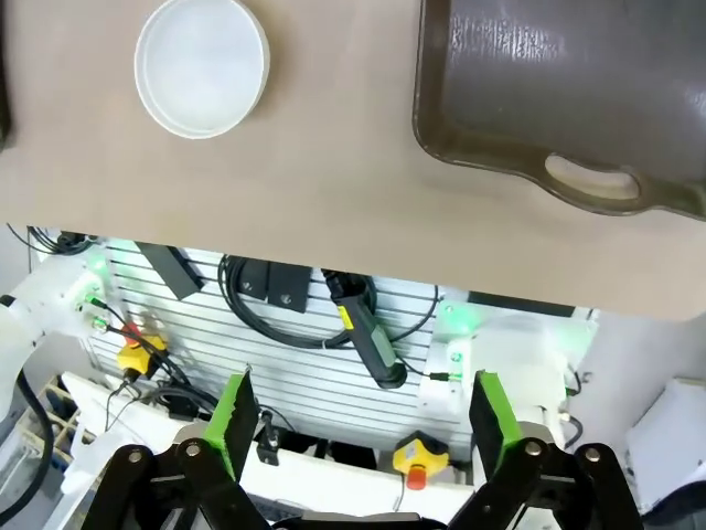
distance from camera to the pale grey-blue bowl located at 200,65, in mm? -> ~285 mm.
Distance of the rack located at 485,94 relative to point 606,156, in mm? -> ~107 mm.
Please tell me the depth of point 683,157 as seen from the camera. Use mm. -> ~235 mm.
At what distance from the camera does point 606,156 appear, in mm? -> ~257 mm.
Length of the straight line joining point 683,157 and the pale grey-blue bowl located at 200,65, in mm? -> ~407 mm.
I'd like to know which is nearer the camera: point 635,430 or the rack located at 485,94. -> The rack located at 485,94.
Which would the camera see as farther away: point 53,137 or point 581,38? -> Point 53,137.
